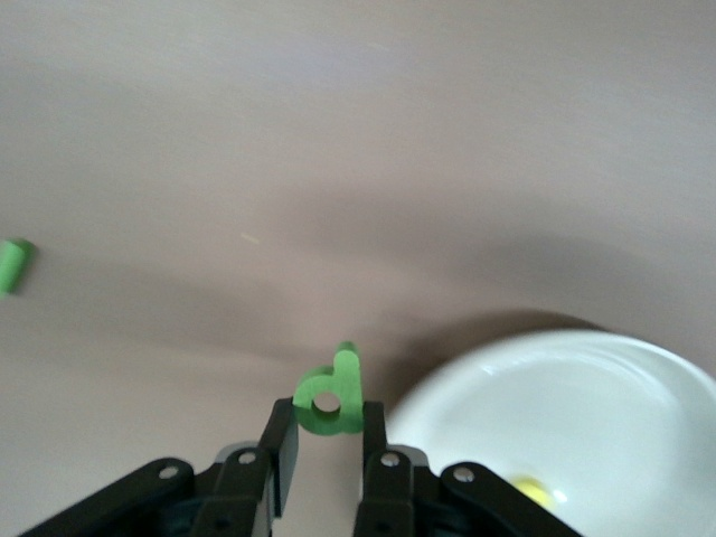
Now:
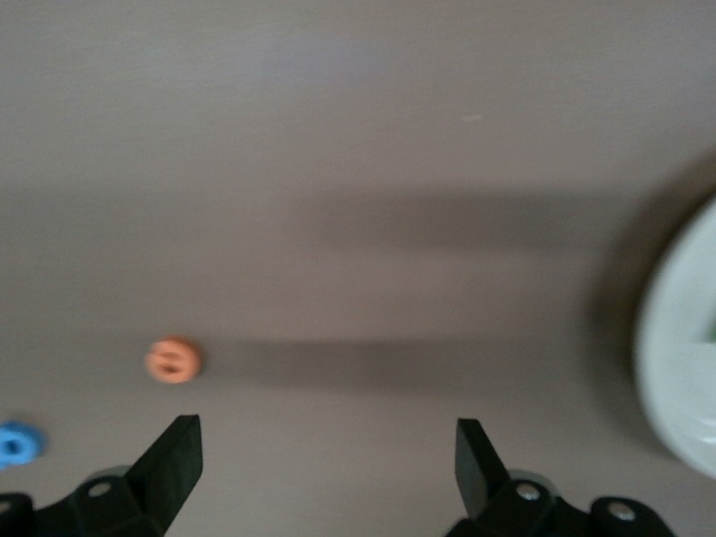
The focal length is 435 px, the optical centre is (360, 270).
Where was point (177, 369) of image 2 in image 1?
out of view
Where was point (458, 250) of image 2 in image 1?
[231, 355]
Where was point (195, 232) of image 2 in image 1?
out of view
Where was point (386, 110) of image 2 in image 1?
[173, 215]
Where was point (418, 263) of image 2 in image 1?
[192, 359]
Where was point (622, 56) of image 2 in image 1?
[403, 220]
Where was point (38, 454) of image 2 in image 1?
out of view
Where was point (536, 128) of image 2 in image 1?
[317, 264]
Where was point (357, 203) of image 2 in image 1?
[137, 292]
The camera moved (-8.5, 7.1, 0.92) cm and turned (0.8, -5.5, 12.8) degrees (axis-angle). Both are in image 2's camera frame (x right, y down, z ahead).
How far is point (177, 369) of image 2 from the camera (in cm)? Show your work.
Match in image 1: out of view, so can't triangulate
Estimated depth ≈ 24.1 cm
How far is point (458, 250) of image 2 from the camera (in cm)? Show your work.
Match in image 1: (231, 355)
Lens distortion: small
Corrected for the turn = (231, 355) rotated by (-0.8, 5.5, -12.8) degrees = (297, 381)
Shift in x = 297 - 458 = -161 px
Pixels from centre = 297 - 360 = -63 px
Depth = (focal length × move right - pixels from centre × move ahead) / shift = (435 × (-8.5) - (-63) × 0.92) / (-161) = (-3697.5 - (-57.96)) / (-161) = -3639.54 / (-161) = 22.6 cm
